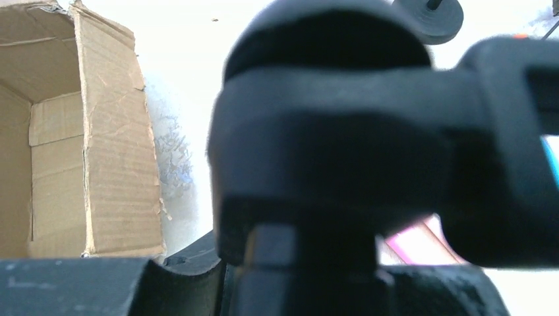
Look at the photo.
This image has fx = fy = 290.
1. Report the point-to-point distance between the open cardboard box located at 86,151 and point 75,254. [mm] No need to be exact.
167 millimeters.
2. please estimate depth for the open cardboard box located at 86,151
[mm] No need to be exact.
206 millimeters.
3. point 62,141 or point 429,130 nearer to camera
Point 429,130.
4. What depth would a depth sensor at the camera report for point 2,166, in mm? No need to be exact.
301 millimeters.
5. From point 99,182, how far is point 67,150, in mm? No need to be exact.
192 millimeters.
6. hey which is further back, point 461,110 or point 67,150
Point 67,150.
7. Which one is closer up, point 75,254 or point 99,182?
Point 99,182.
